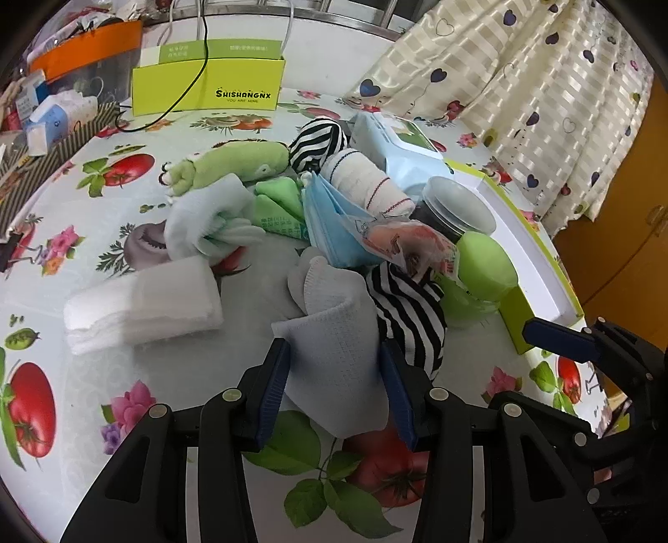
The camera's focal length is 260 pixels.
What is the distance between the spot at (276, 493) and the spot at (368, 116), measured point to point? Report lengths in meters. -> That's roughly 0.344 m.
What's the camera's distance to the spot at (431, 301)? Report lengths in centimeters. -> It's about 13.7 cm away.
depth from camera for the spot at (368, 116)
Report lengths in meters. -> It's about 0.254 m away.
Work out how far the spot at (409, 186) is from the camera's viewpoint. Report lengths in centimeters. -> The depth is 21.6 cm.
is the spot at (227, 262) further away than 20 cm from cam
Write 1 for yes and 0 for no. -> 0
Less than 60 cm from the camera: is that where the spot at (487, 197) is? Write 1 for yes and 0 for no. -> 1
